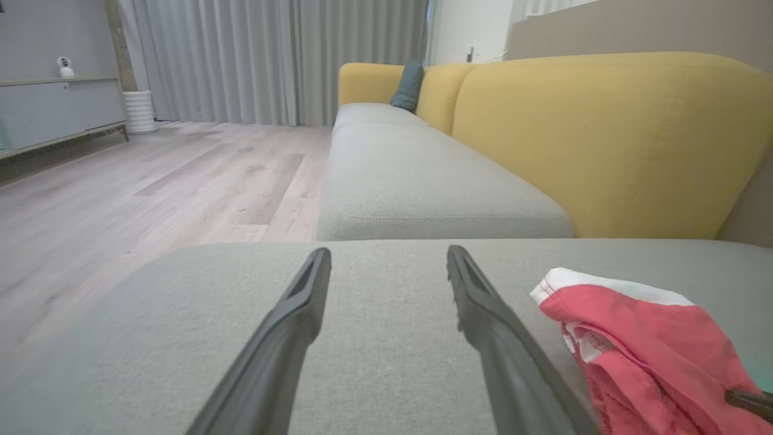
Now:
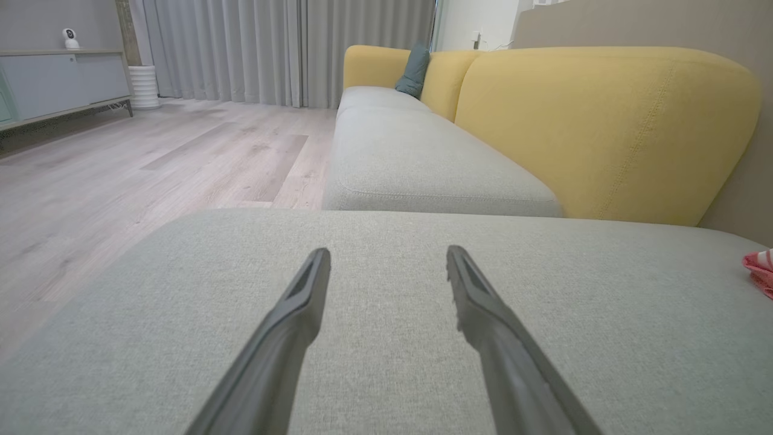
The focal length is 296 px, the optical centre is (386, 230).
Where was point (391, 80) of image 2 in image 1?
[385, 96]
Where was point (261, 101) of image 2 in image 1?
[257, 121]
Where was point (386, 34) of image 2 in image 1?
[380, 51]
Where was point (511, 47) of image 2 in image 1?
[505, 58]
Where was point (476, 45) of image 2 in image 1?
[469, 57]
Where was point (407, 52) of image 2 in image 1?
[401, 67]
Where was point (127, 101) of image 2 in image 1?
[123, 126]
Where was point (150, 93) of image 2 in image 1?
[146, 117]
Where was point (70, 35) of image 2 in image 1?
[65, 63]
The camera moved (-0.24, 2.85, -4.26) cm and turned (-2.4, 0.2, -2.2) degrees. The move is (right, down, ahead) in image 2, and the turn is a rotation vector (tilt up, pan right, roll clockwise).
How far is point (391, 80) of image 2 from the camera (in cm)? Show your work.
Match in image 1: (385, 96)
Lens distortion: small
With the camera's turn undone = (385, 96) rotated by (2.4, -0.2, 2.2) degrees = (389, 81)
Disparity in x = 389 - 391 = -2 px, too small to triangulate
Depth: about 259.7 cm
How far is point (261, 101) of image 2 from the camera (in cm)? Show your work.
Match in image 1: (257, 121)
Lens distortion: small
With the camera's turn undone = (257, 121) rotated by (2.4, -0.2, 2.2) degrees = (258, 101)
Disparity in x = 258 - 261 = -3 px, too small to triangulate
Depth: about 342.9 cm
